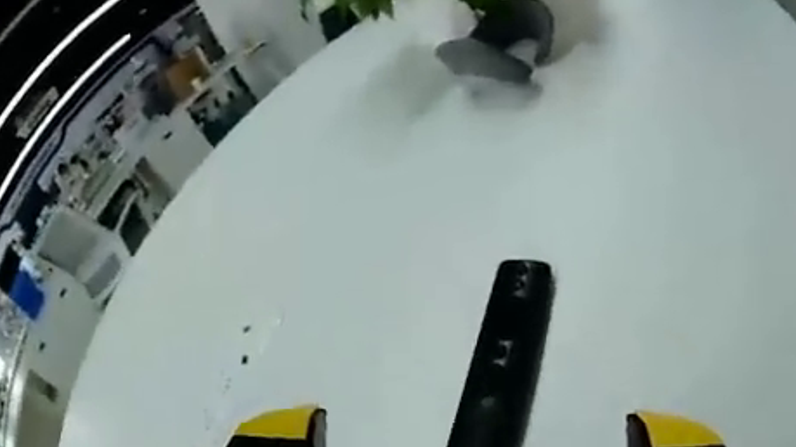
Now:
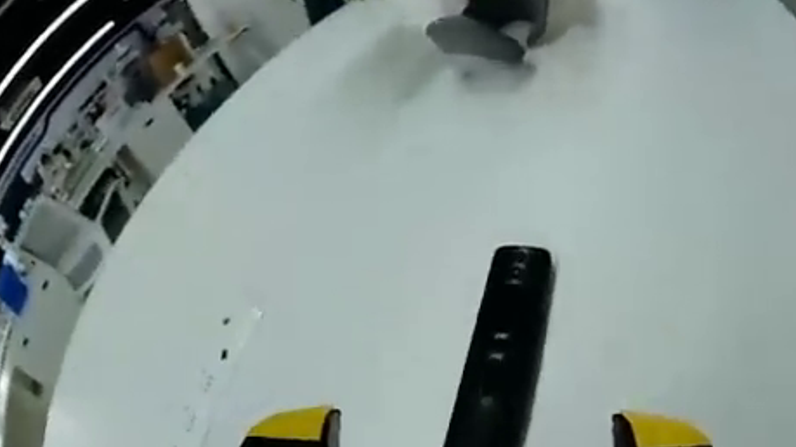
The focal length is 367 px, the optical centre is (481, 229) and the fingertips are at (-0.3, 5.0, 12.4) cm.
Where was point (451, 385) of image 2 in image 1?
[455, 388]
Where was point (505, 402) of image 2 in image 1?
[506, 403]
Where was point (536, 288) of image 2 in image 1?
[537, 299]
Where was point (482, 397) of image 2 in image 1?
[483, 398]
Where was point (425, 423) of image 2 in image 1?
[427, 423]
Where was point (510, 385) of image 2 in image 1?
[511, 387]
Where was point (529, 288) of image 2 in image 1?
[531, 299]
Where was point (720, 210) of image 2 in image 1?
[718, 221]
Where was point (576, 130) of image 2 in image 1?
[579, 147]
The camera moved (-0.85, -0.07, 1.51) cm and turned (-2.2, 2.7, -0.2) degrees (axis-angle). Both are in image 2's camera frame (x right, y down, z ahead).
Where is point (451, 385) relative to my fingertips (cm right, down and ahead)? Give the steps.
In image 1: (455, 388)
Lens distortion: small
With the camera's turn undone = (455, 388) rotated by (2.2, -2.7, 0.2) degrees = (438, 372)
Disparity in x = 438 − 451 = -13 px
Pixels from centre = 438 − 481 = -43 px
Depth = (focal length × move right − pixels from centre × move ahead) ÷ disparity = (367 × (-0.85) − (-43) × 1.51) ÷ (-13) = (-311.95 − (-64.93)) ÷ (-13) = -247.02 ÷ (-13) = 19.0 cm
Right of the camera ≈ -1.7 cm
Down from the camera ≈ 8.7 cm
From the fingertips = (right, down, depth) − fingertips = (-1.7, 8.7, 19.0) − (-0.3, 5.0, 12.4) = (-1.4, 3.7, 6.6) cm
Is that point where the fingertips would close? no
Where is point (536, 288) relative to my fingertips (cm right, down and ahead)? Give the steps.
In image 1: (537, 299)
Lens distortion: small
With the camera's turn undone = (537, 299) rotated by (2.2, -2.7, 0.2) degrees = (519, 284)
Disparity in x = 519 − 536 = -17 px
Pixels from centre = 519 − 481 = 38 px
Depth = (focal length × move right − pixels from centre × move ahead) ÷ disparity = (367 × (-0.85) − 38 × 1.51) ÷ (-17) = (-311.95 − 57.38) ÷ (-17) = -369.33 ÷ (-17) = 21.7 cm
Right of the camera = (x − centre x) × depth ÷ focal length = (536 − 481) × 21.7 ÷ 367 = 3.3 cm
Down from the camera = (y − centre y) × depth ÷ focal length = (288 − 229) × 21.7 ÷ 367 = 3.5 cm
From the fingertips = (right, down, depth) − fingertips = (3.3, 3.5, 21.7) − (-0.3, 5.0, 12.4) = (3.6, -1.5, 9.3) cm
Is that point where the fingertips would close? no
